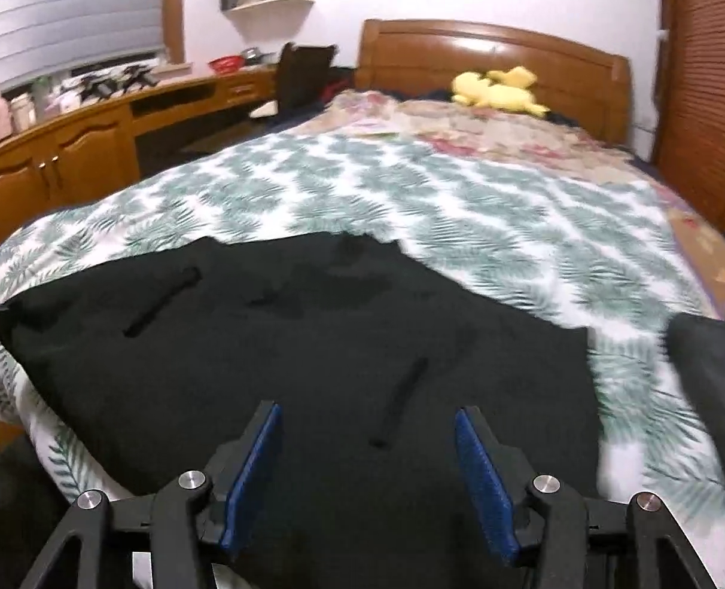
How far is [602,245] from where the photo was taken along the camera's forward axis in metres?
0.481

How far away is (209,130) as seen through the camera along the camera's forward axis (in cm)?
159.9

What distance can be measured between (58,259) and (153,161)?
1114 millimetres

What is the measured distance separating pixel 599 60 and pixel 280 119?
1599 millimetres

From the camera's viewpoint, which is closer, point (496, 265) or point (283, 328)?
point (283, 328)

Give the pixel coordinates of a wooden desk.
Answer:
(49,157)

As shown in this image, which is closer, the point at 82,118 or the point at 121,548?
the point at 121,548

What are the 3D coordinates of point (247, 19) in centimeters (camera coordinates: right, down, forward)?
(-75.9, -183.4, 184.8)

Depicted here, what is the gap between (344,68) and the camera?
5.890 ft

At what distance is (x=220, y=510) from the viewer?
0.213ft

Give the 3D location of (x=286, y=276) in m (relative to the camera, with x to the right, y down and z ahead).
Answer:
(-0.068, -0.016, 0.323)

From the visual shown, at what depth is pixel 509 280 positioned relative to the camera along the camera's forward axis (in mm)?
408

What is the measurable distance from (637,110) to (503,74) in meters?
0.792

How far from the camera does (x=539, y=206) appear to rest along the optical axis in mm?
602

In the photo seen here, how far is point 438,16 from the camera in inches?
61.00

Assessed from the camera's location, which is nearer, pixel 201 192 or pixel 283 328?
pixel 283 328

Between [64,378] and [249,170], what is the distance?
0.649 meters

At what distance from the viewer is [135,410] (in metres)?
0.184
